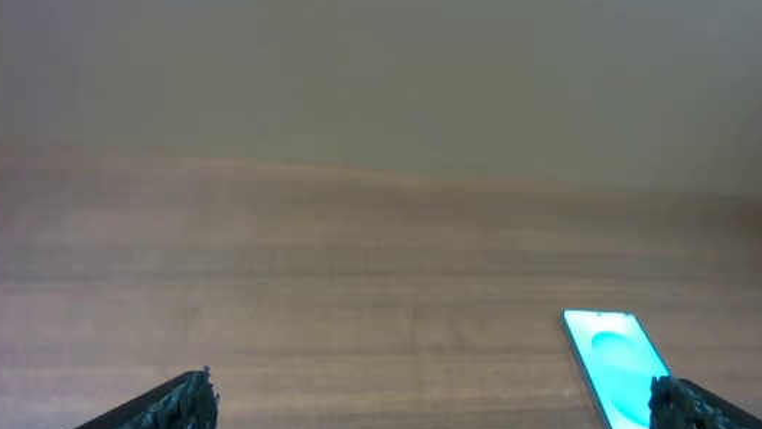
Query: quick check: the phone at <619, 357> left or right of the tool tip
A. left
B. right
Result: B
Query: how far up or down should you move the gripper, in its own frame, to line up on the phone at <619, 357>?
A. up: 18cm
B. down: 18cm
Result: B
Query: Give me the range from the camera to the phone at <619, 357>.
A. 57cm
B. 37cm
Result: B
